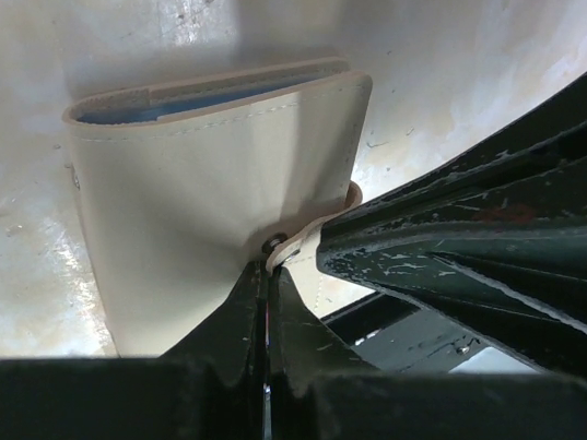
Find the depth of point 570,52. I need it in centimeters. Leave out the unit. 19.5
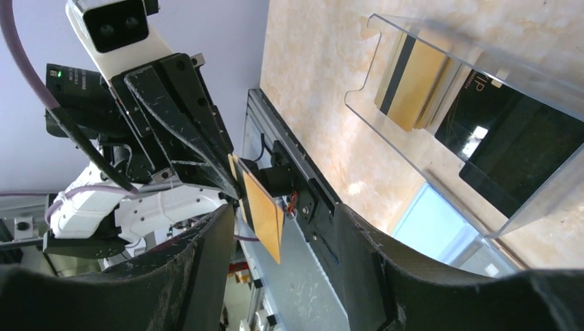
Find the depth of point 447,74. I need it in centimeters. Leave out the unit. 26.6
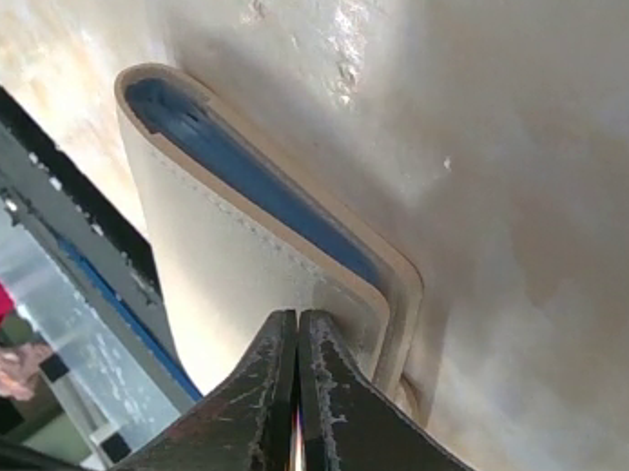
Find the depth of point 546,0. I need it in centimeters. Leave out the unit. 8.0
